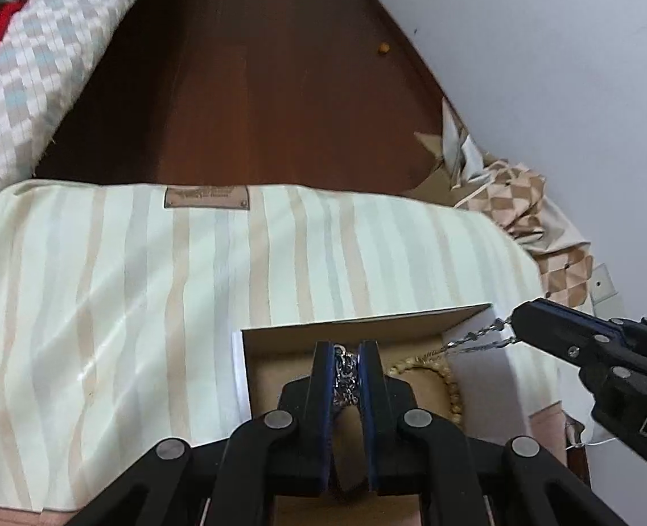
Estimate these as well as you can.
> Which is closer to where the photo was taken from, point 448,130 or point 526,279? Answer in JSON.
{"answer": "point 526,279"}
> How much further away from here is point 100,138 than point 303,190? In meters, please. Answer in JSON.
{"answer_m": 0.478}
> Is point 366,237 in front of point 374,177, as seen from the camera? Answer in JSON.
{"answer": true}
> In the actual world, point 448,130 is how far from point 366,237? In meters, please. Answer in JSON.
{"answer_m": 0.632}
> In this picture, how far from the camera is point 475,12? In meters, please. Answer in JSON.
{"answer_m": 0.949}
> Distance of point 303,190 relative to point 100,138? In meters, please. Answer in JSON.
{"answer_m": 0.832}
